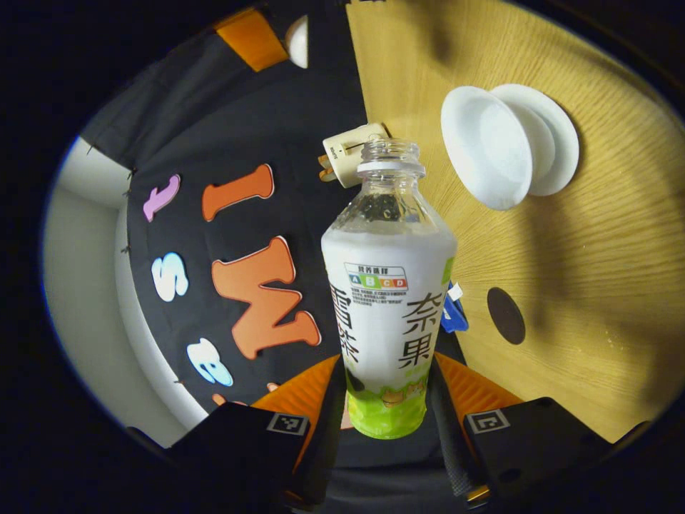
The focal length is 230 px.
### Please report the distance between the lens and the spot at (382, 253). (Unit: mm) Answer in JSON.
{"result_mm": 73}

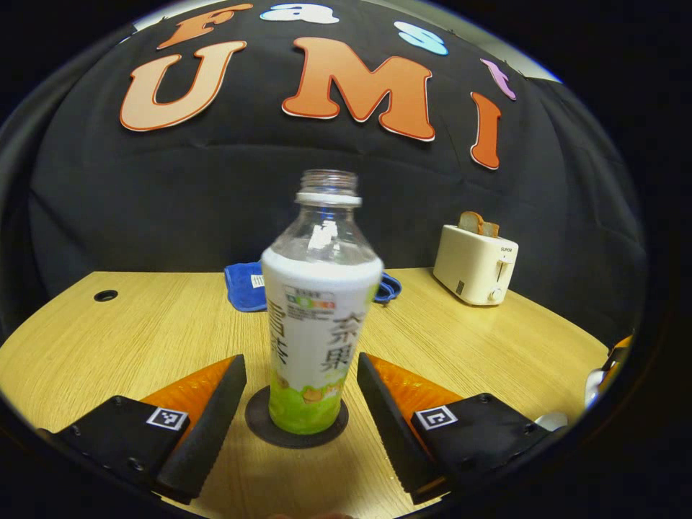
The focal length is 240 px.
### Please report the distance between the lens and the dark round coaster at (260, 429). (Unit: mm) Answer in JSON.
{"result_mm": 125}

